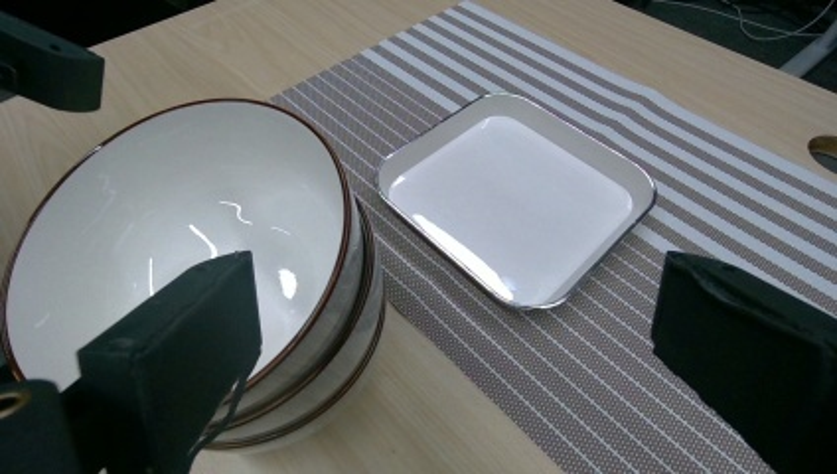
If the left and right halves of the photo were swapped, would the part of the striped grey placemat located at (x=561, y=362) end up in the left half?
A: no B: yes
Answer:
B
Which side of the striped grey placemat located at (x=561, y=362) do I nudge, right or left, so it ends up farther from the middle of the image?
A: right B: left
Answer:
B
